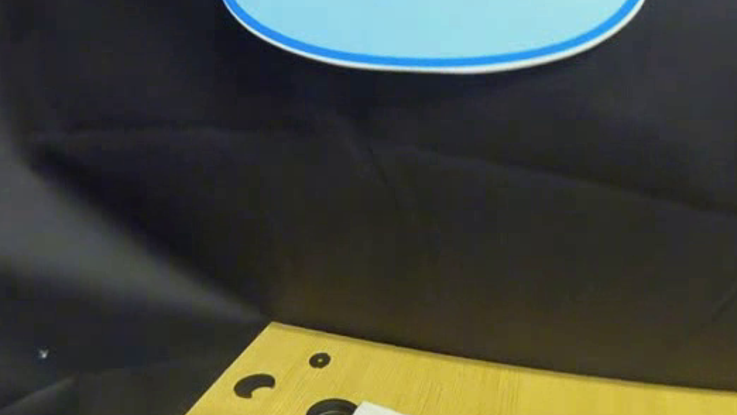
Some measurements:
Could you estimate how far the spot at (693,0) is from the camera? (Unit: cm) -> 20.3 cm
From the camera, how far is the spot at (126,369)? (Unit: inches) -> 19.6 in
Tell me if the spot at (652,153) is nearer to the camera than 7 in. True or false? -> false
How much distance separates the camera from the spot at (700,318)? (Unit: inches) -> 12.5 in
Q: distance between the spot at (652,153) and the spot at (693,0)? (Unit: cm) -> 12.8 cm
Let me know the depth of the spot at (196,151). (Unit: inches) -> 14.8 in
